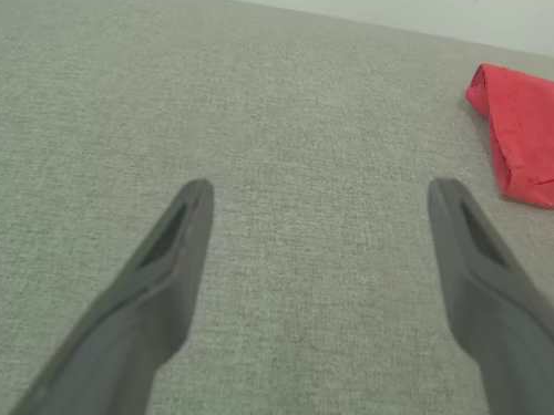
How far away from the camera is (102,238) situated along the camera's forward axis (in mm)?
216

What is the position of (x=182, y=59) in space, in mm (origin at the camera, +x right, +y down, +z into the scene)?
(-57, -90, 327)

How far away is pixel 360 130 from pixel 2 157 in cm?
17.4

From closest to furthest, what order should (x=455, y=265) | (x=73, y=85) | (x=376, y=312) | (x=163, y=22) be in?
(x=455, y=265), (x=376, y=312), (x=73, y=85), (x=163, y=22)

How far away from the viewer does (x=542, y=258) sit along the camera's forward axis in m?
0.24

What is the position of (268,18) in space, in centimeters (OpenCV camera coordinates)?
(-0.6, -14.6, 40.9)

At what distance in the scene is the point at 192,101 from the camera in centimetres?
29.1

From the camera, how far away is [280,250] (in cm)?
22.3

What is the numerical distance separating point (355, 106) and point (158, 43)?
131mm

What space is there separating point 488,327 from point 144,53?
0.970 ft

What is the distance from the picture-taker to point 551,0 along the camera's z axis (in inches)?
24.00

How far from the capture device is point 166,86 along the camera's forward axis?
0.30 m

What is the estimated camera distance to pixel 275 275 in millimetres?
214

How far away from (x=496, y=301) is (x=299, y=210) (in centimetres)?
16.5

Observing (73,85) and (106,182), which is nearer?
(106,182)

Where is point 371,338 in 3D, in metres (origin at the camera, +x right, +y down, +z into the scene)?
(0.036, 0.049, 0.201)

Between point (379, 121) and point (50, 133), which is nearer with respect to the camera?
point (50, 133)

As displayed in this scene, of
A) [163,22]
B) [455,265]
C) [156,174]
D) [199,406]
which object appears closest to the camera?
[455,265]

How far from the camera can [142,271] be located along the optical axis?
0.09m

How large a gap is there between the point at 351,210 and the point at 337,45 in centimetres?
18.4

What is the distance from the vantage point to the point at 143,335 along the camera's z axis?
0.271 ft

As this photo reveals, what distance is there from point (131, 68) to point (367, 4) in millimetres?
395

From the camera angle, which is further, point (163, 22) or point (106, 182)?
point (163, 22)
